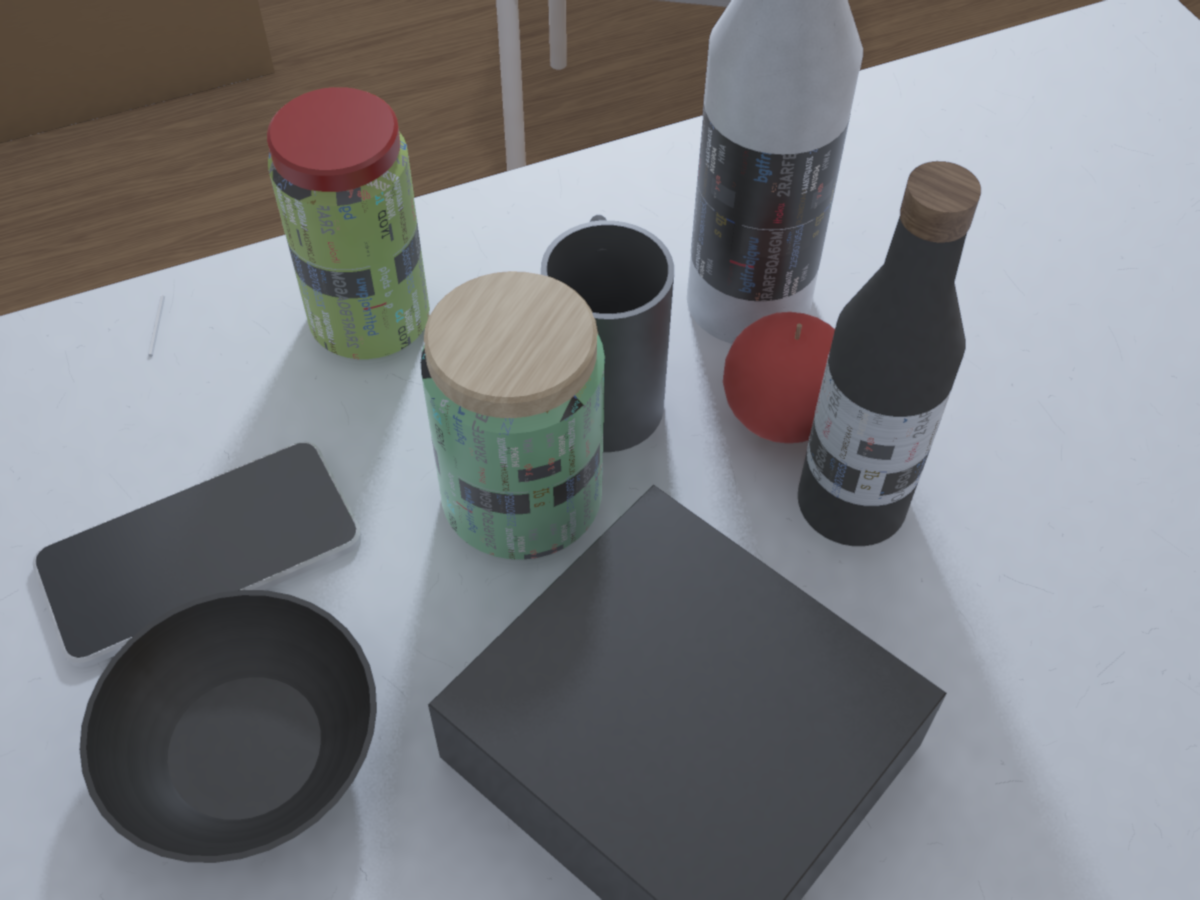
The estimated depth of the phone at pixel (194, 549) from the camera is 27.5 inches.
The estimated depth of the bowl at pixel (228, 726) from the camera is 25.5 inches.
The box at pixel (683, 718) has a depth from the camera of 23.2 inches.
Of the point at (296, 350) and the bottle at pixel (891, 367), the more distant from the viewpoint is the point at (296, 350).
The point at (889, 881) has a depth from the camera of 24.0 inches.
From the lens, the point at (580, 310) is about 24.7 inches away.
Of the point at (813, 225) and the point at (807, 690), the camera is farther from the point at (813, 225).
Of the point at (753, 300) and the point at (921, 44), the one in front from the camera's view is the point at (753, 300).
